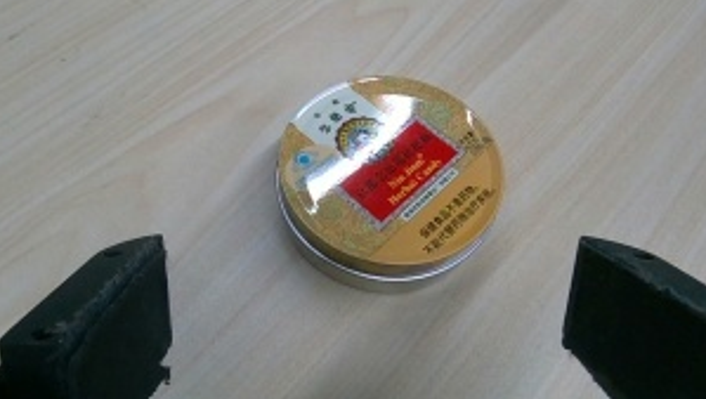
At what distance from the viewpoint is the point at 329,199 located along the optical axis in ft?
0.496

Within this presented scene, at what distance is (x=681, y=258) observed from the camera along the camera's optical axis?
0.178 m

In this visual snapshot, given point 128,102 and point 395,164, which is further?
point 128,102

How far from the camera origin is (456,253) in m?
0.147

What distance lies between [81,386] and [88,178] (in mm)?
131

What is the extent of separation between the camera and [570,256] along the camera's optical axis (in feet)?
0.573

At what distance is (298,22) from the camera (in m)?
0.221

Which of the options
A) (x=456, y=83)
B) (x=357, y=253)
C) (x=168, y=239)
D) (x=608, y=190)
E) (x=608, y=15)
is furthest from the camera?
(x=608, y=15)

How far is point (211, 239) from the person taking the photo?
0.548 ft

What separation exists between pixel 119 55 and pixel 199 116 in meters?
0.047

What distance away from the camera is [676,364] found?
0.073 m

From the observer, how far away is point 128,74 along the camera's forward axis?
20.0 centimetres

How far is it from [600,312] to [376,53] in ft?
0.504

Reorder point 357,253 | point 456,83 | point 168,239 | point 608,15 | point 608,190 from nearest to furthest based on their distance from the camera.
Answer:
point 357,253 < point 168,239 < point 608,190 < point 456,83 < point 608,15

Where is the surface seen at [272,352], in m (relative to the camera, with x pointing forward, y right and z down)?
(0.150, -0.024, 0.046)

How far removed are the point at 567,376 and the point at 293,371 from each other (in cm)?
8.2

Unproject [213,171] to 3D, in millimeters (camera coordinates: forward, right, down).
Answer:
(180, -50, -10)

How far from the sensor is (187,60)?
0.206 meters

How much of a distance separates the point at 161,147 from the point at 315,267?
2.89 inches

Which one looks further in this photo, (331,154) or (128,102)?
(128,102)

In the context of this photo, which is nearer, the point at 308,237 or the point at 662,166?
the point at 308,237

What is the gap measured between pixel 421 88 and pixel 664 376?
0.120 metres

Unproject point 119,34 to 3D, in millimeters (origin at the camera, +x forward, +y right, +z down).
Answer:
(211, -98, -69)
